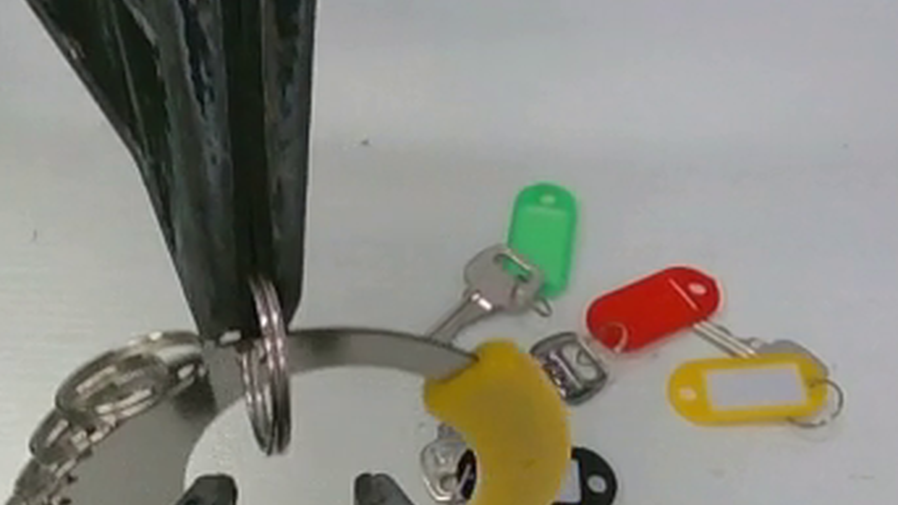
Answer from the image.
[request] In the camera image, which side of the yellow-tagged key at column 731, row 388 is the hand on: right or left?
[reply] left
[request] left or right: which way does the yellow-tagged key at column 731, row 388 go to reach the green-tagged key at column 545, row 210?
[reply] left
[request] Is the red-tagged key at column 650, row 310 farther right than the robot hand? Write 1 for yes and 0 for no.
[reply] 1
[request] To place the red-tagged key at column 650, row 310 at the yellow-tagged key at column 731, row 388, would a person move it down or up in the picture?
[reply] down
